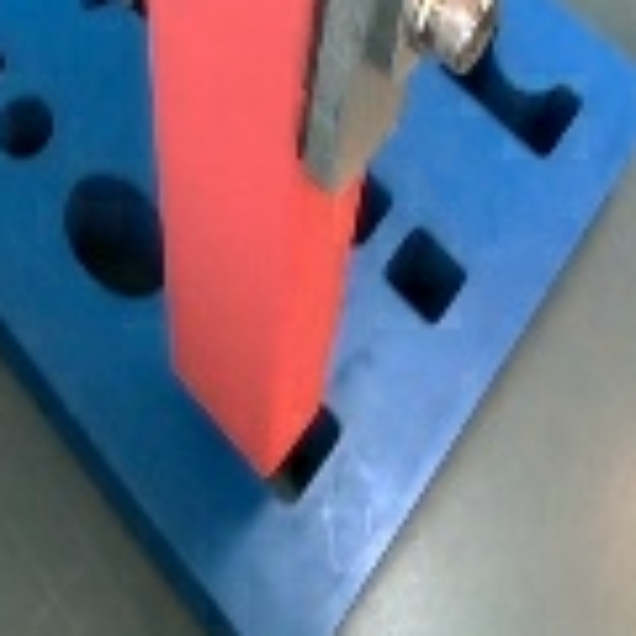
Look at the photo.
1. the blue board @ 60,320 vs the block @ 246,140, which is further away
The blue board
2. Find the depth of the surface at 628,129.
0.336 m
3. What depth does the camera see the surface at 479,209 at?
0.314 m
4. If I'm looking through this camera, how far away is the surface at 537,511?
0.332 m
